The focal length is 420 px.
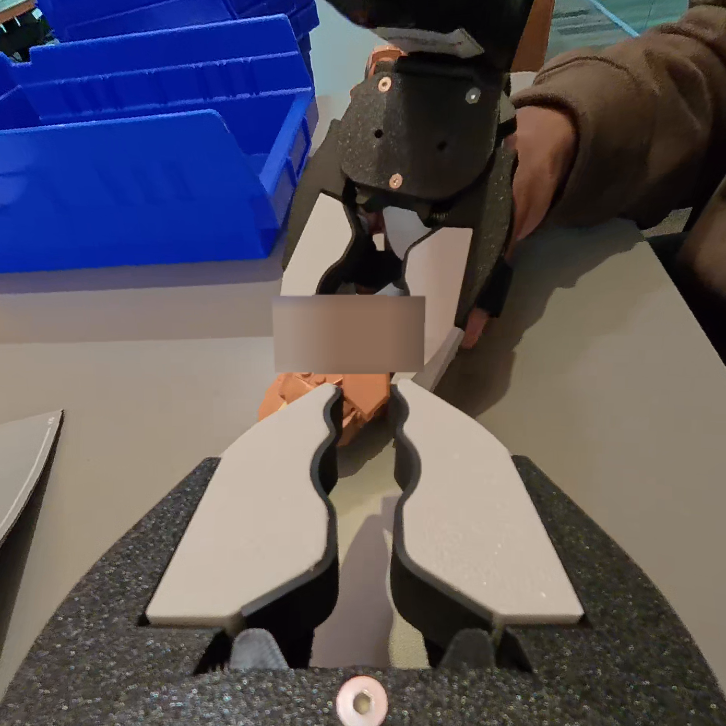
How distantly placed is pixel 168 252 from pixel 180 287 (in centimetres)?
3.5

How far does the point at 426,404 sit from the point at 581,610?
0.202 feet

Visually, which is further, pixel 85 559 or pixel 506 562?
pixel 85 559

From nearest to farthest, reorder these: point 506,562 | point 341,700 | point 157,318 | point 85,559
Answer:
point 341,700
point 506,562
point 85,559
point 157,318

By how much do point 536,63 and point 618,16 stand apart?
8.525 ft

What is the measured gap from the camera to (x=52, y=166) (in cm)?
29.0

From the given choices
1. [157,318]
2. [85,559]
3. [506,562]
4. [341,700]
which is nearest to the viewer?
[341,700]

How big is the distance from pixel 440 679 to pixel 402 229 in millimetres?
203

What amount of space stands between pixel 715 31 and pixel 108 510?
0.435 m

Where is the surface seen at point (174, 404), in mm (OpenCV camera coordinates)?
(-111, 27, 246)

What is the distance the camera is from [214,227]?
1.050 feet

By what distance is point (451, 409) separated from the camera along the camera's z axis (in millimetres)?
110

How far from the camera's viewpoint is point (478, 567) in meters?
0.066

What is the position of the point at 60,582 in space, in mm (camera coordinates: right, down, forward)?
(-136, 100, 178)

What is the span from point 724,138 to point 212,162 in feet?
1.080

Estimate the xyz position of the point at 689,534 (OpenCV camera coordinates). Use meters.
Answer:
(0.134, 0.072, 0.163)

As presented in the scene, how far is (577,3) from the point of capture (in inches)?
140.23

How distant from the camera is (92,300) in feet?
1.081

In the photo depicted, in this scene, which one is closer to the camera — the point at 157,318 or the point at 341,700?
the point at 341,700

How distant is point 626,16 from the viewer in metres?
3.200

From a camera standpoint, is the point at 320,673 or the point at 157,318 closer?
the point at 320,673

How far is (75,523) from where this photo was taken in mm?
198

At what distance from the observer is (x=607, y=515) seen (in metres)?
0.173
